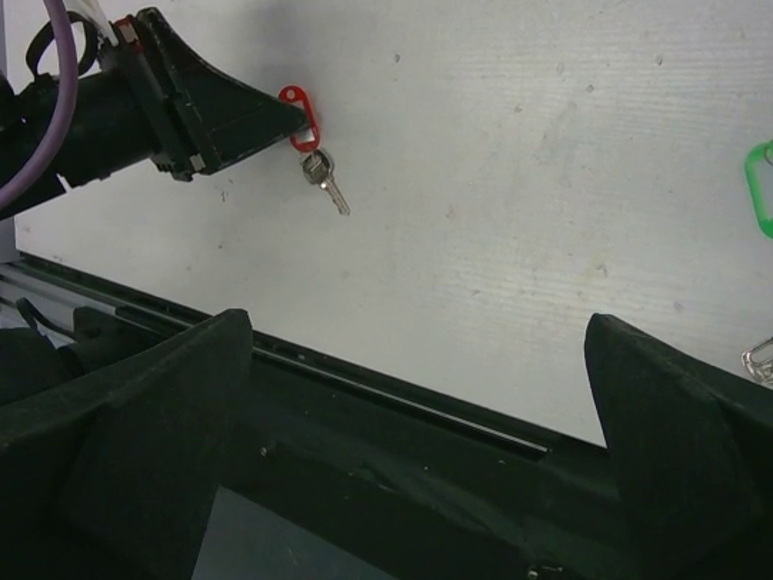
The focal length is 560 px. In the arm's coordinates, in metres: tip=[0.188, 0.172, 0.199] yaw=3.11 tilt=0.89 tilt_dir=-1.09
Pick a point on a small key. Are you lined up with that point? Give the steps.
Small key: at (315, 165)
Spot straight below the gripper: (604, 245)
Gap right in the picture ~ -0.211 m
Gap up in the picture ~ 0.047 m
Picture right, in the arm's axes = (cos(yaw), sin(yaw)) = (cos(3.11), sin(3.11)) = (-1.000, 0.032)
Picture up, in the arm's axes = (-sin(yaw), cos(yaw)) = (-0.032, -1.000)
Move = gap right * picture right + gap up * picture up = -0.211 * (-1.000, 0.032) + 0.047 * (-0.032, -1.000) = (0.209, -0.054) m
Target = tip + move = (0.188, 0.172) + (0.209, -0.054) = (0.397, 0.118) m
Distance to move = sqrt(0.209**2 + (-0.054)**2) = 0.216 m
Lined up (within 0.02 m)? 0.216 >= 0.02, so no
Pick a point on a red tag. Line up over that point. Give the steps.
Red tag: at (293, 95)
Spot straight below the gripper: (604, 245)
Gap right in the picture ~ -0.225 m
Gap up in the picture ~ 0.098 m
Picture right, in the arm's axes = (cos(yaw), sin(yaw)) = (cos(3.11), sin(3.11)) = (-1.000, 0.032)
Picture up, in the arm's axes = (-sin(yaw), cos(yaw)) = (-0.032, -1.000)
Move = gap right * picture right + gap up * picture up = -0.225 * (-1.000, 0.032) + 0.098 * (-0.032, -1.000) = (0.222, -0.105) m
Target = tip + move = (0.188, 0.172) + (0.222, -0.105) = (0.410, 0.067) m
Distance to move = sqrt(0.222**2 + (-0.105)**2) = 0.246 m
Lined up already (within 0.02 m)? 0.246 >= 0.02, so no
